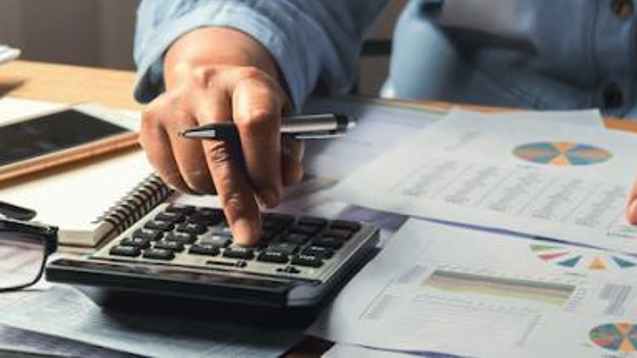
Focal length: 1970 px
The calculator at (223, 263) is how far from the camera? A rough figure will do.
1.1 meters.
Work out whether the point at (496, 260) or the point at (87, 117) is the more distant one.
The point at (87, 117).
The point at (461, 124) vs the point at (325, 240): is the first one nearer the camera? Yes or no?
No.
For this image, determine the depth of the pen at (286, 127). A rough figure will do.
1.2 meters.
